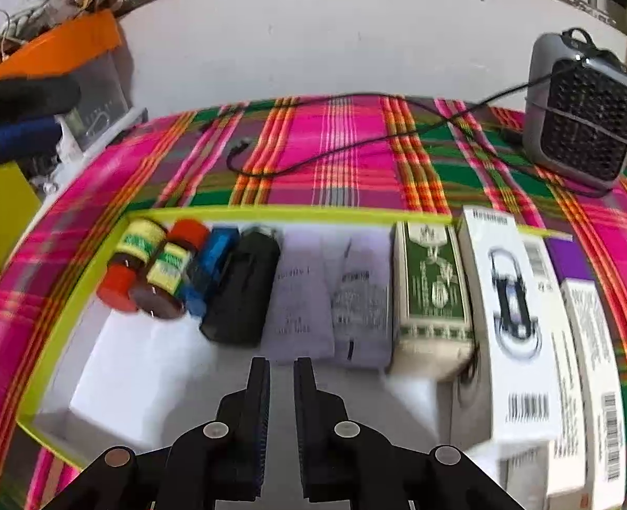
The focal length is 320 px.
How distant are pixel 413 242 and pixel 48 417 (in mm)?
212

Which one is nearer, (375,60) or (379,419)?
(379,419)

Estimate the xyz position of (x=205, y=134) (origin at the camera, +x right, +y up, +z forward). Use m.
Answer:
(-0.123, 0.142, 0.342)

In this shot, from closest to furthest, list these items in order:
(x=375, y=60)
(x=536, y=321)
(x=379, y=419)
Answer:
1. (x=536, y=321)
2. (x=379, y=419)
3. (x=375, y=60)

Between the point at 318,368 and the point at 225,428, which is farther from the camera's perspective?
the point at 318,368

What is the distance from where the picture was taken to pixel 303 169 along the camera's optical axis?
0.832 feet

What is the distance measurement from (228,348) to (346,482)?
10.4 centimetres

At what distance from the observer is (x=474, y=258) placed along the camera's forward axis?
12.3 centimetres

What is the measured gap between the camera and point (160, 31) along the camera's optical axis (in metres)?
0.433

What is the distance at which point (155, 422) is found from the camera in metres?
0.127

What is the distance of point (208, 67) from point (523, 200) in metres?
0.541

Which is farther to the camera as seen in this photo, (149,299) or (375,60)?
(375,60)

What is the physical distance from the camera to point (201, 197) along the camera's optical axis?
24.6 centimetres

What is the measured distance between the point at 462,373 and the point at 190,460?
0.105 meters

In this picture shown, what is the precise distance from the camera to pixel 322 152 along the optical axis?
276mm

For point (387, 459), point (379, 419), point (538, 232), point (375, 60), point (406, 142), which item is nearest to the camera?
point (387, 459)

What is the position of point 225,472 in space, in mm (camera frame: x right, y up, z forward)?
(-20, -51, 62)

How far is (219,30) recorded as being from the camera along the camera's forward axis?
1.462 feet

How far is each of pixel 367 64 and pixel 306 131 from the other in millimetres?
292

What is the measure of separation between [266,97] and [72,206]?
393mm

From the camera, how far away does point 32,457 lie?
0.353 ft

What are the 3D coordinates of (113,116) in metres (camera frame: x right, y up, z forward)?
(-0.353, 0.261, 0.464)

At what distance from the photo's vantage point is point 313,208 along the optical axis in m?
0.169
